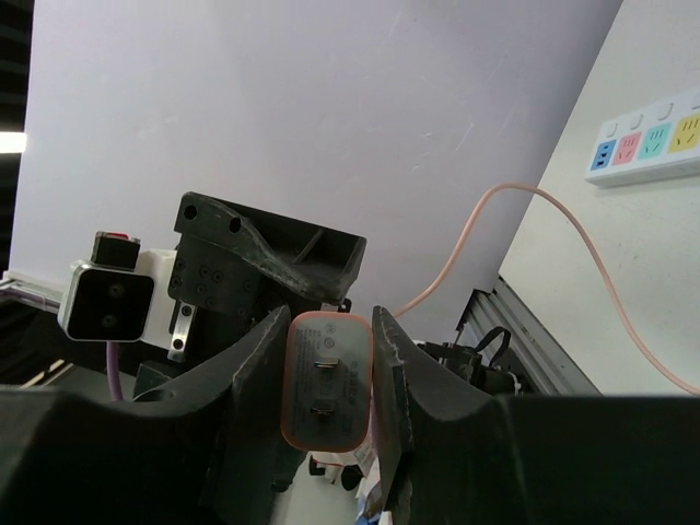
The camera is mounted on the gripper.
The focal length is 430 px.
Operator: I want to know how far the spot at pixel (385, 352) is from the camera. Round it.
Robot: 0.10 meters.
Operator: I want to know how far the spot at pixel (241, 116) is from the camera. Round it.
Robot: 0.78 meters.
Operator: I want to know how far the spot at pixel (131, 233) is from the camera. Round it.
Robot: 0.85 meters.
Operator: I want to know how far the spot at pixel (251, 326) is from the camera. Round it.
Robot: 0.24 meters.
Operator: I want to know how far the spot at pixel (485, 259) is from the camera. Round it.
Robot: 0.83 meters.
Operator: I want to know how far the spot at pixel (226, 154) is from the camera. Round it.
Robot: 0.80 meters.
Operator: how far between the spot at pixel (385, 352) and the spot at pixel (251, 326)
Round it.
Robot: 0.15 meters.
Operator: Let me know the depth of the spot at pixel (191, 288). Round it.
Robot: 0.24 meters.
